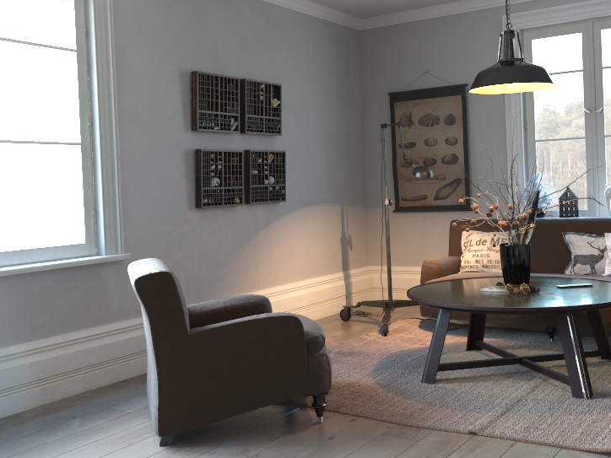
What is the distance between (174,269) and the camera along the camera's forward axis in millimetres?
5100

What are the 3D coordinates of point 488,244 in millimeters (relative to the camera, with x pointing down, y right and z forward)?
(116, 1413, 5777)

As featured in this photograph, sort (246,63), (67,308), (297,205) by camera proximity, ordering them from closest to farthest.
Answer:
1. (67,308)
2. (246,63)
3. (297,205)

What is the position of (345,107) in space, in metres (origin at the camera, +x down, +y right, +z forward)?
(-1.14, 0.38, 6.98)

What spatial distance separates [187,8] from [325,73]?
1.80m

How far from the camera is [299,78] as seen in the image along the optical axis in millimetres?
6344

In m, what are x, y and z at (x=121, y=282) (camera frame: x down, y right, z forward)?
(0.33, -1.15, 4.71)

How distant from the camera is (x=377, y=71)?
23.4 feet

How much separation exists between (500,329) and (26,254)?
341 cm

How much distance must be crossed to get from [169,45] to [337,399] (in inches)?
104

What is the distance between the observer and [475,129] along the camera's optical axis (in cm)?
663

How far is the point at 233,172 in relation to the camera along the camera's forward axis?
5.52 metres

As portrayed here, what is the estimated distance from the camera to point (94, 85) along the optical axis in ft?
14.9

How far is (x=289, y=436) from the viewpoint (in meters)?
3.47

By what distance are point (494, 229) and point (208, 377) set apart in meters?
3.28

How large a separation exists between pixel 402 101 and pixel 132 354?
3.57 m

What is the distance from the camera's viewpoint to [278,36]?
6.10m

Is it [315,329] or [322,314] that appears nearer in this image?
[315,329]

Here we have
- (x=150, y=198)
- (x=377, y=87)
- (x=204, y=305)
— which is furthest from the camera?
(x=377, y=87)

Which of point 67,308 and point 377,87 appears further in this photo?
point 377,87

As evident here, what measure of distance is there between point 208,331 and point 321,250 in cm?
327

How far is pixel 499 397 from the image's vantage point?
388cm

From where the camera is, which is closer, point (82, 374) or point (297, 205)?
point (82, 374)
